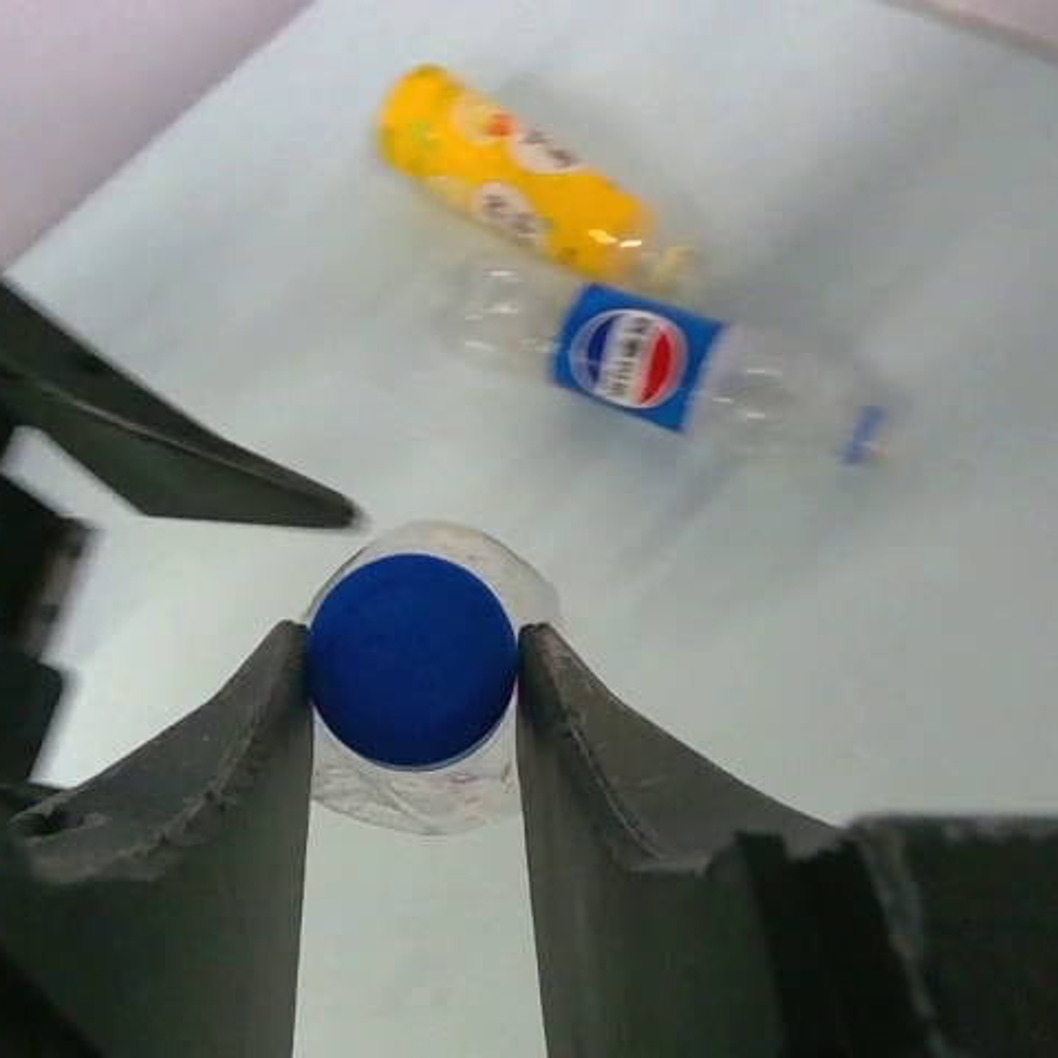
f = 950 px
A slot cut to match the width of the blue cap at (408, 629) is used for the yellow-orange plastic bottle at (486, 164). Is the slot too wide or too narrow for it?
Too narrow.
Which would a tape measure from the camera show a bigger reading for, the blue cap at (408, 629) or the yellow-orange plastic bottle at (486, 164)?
The yellow-orange plastic bottle.
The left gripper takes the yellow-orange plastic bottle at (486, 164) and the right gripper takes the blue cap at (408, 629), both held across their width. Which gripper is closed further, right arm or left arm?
Right arm.
